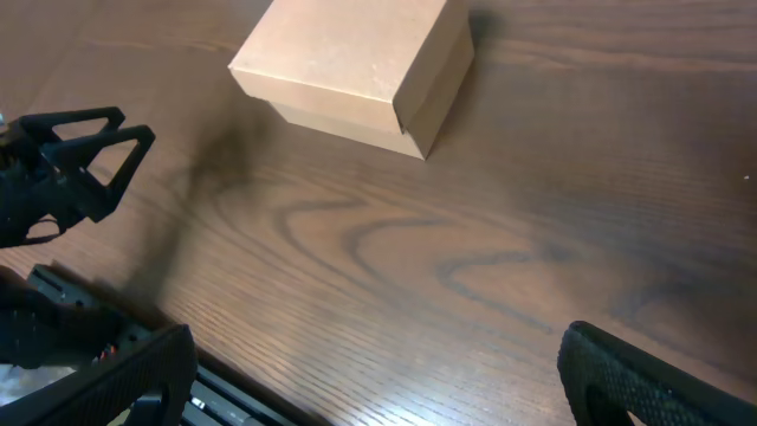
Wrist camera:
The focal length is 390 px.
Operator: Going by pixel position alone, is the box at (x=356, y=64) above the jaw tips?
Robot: yes
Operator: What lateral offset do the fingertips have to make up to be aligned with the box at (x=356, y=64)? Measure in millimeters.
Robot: 17 mm left
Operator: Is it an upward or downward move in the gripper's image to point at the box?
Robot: up
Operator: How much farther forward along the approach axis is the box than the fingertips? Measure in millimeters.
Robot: 275 mm
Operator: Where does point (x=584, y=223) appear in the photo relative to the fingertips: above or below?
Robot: above
